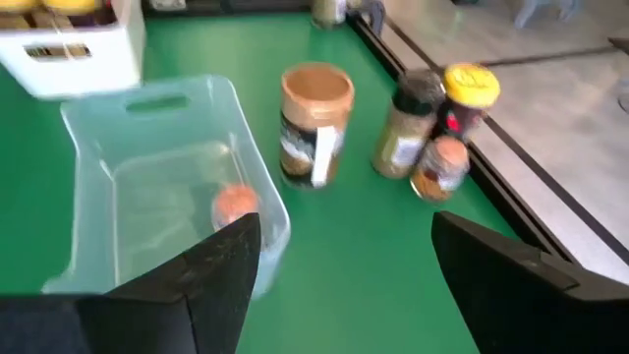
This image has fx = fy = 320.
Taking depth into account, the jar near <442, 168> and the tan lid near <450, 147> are 21 mm apart.
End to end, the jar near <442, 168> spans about 68 mm.
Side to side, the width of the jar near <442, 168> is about 46 mm.
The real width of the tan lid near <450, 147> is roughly 36 mm.
